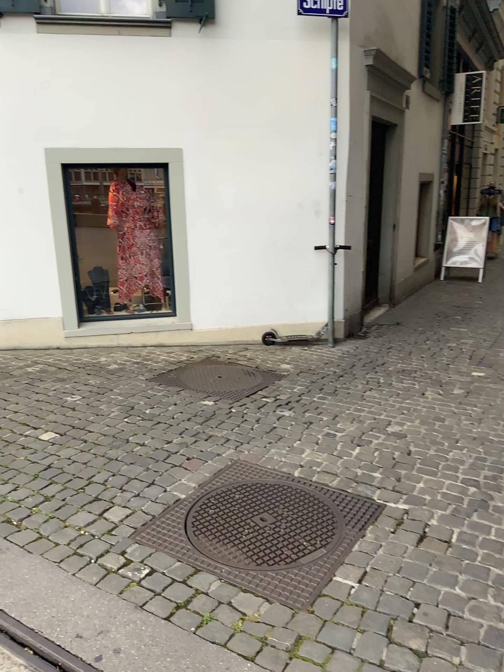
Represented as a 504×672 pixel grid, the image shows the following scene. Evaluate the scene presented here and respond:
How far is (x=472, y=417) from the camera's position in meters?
3.62

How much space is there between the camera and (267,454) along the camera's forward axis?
3018 millimetres

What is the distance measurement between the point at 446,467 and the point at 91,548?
1792mm

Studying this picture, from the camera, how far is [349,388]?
13.6 ft

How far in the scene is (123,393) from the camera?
3.91 meters

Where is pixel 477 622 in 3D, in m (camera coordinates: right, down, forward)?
(0.72, 0.93, 1.78)

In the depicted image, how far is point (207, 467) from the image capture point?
286cm

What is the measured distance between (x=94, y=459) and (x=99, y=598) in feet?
3.60

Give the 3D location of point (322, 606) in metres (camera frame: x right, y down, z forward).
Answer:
(0.24, 0.92, 1.86)

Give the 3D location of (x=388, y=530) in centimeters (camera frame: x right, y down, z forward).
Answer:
(57, 83, 230)

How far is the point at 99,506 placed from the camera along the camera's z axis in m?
2.48

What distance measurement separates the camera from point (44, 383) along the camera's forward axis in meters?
4.14

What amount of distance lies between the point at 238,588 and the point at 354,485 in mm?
916

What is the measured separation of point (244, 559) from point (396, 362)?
310 cm

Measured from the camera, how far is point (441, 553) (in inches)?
84.1

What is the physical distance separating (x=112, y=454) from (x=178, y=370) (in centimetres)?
166

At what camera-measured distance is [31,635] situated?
1.73m

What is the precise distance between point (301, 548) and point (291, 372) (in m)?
2.50
